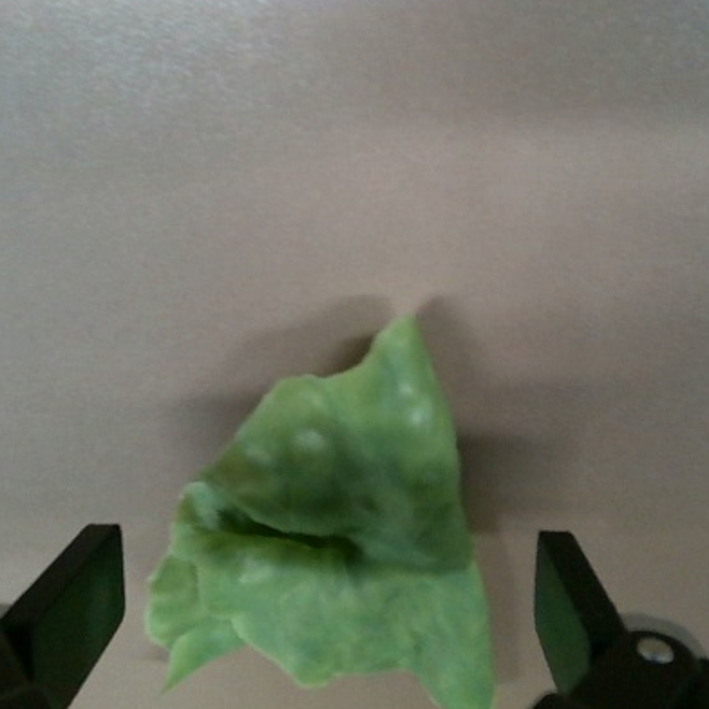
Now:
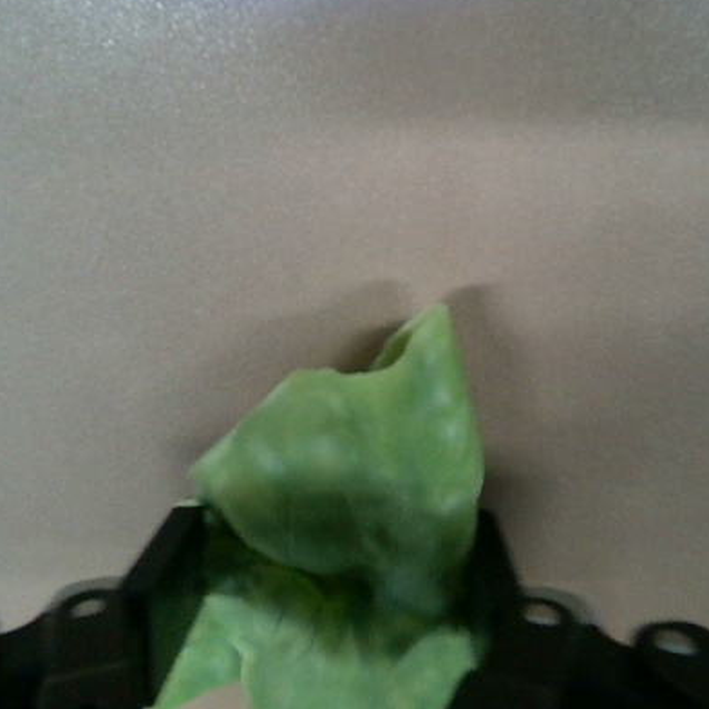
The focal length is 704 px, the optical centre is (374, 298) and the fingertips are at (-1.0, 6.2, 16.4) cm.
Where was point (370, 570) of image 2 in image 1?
[360, 530]
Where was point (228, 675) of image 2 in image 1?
[231, 642]
